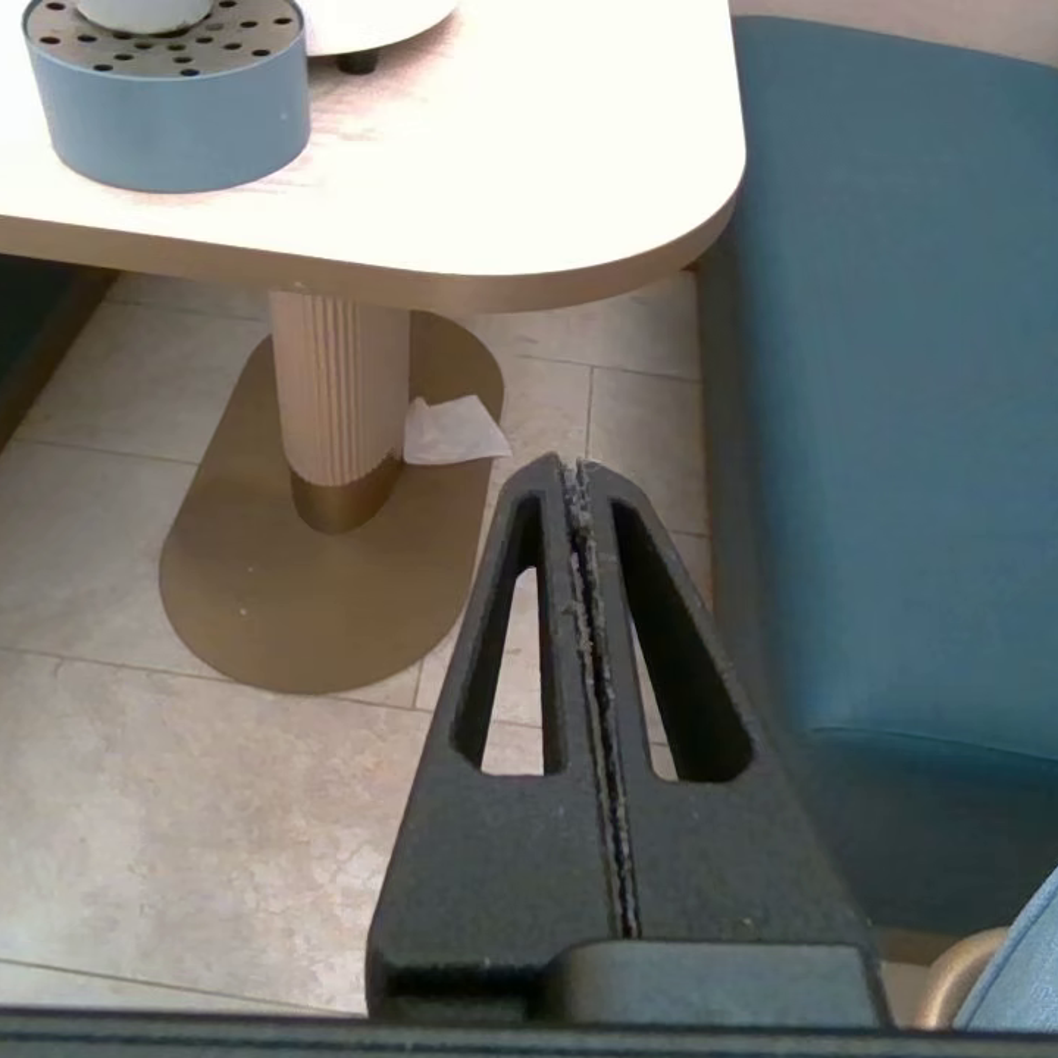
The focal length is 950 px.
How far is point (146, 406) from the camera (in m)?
1.368
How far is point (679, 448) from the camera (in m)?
1.416
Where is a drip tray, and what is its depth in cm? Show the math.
Pixel: (171, 91)
Edge pixels: (40, 96), (309, 96)
Size in the image = 309 - 40 = 269 px
Actual size ≈ 11.3 cm
Depth = focal length × actual size / size in the image = 950 × 11.3 / 269 = 39.9 cm
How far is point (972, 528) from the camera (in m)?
0.726
